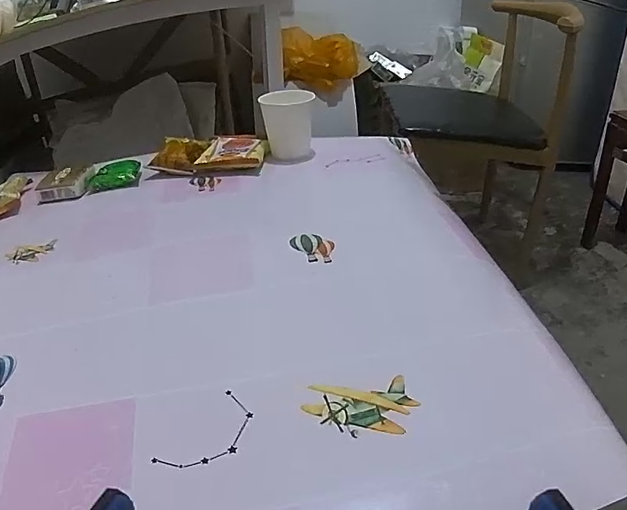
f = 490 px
What's the depth to the paper cup at <288, 124>?
(A) 61.3 cm
(B) 111.9 cm
Answer: (A)
What distance is the desk at <208, 307> from the camera at?
(A) 8.6 cm
(B) 80.1 cm
(C) 38.2 cm
(D) 18.2 cm
Answer: (C)
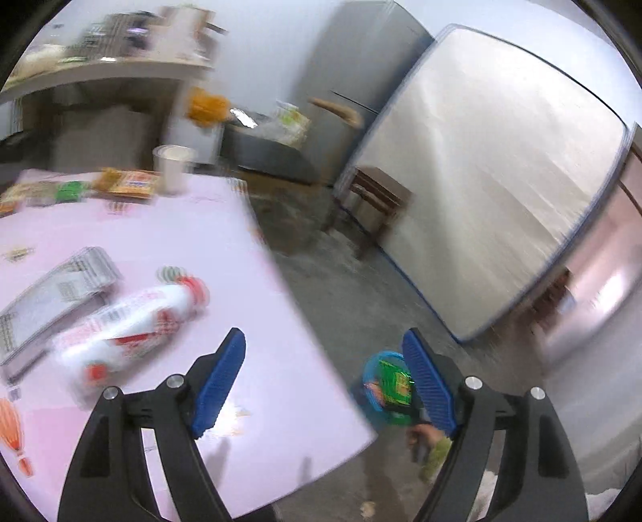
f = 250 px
What's the depth to the pink tablecloth at <280, 382>?
(A) 41.3 cm
(B) 63.5 cm
(C) 26.8 cm
Answer: (C)
What distance is the white cup at <171, 169> from the camera at?
(A) 7.1 cm
(B) 12.5 cm
(C) 21.8 cm
(D) 38.1 cm
Answer: (D)
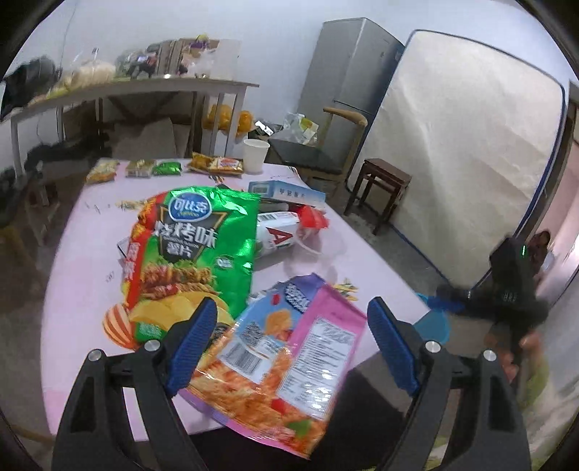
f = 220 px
What's the depth to the blue bin at <432, 324>?
(A) 74.4 cm
(B) 42.2 cm
Answer: (A)
What distance is the pink snack bag at <286, 359> from the camera at?
(A) 30.5 cm
(B) 14.5 cm
(C) 21.0 cm
Answer: (C)
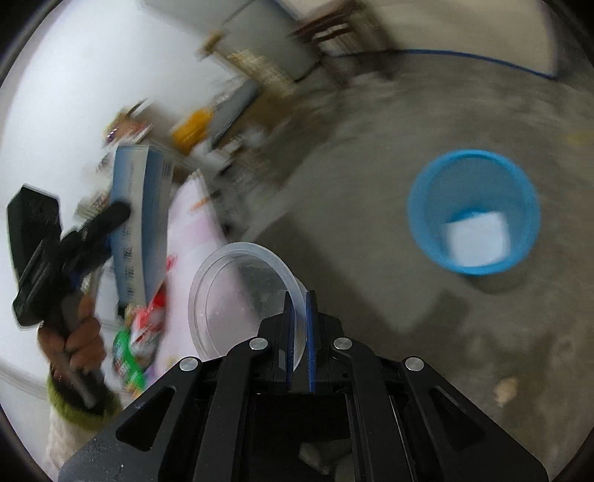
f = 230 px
What's the depth to point <483, 293>?
(A) 41.7 cm
(B) 86.7 cm
Answer: (A)
What distance is point <278, 221> from the camera at?
(A) 176.6 cm
(B) 100.7 cm
Answer: (B)
